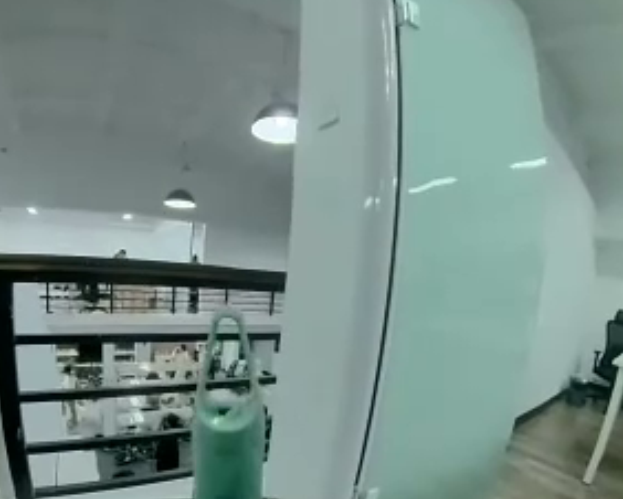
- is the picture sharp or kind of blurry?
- kind of blurry and low-res
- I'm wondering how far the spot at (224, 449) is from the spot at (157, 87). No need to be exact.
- My estimate is 4.4 m.
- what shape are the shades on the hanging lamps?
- rounded domes
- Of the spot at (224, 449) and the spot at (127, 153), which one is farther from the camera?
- The spot at (127, 153) is further away.
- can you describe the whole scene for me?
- it's an indoor space that looks like an office, seen from an upper level with a dark railing on the left overlooking a busy area below. a white column and a greenish frosted glass panel take up the middle, and a green object with a loop on top pokes up at the bottom. on the right there's a wood-look floor with part of a dark chair and a white table leg.
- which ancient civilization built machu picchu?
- the inca built it in the 15th century.
